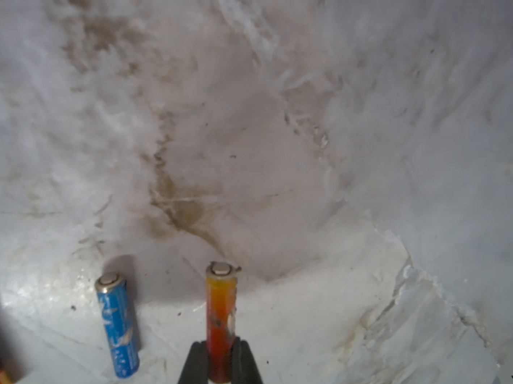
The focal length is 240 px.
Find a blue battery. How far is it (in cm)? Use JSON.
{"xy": [111, 285], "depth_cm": 8.9}
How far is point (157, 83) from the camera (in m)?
0.081
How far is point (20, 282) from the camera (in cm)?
9.0
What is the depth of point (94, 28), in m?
0.073
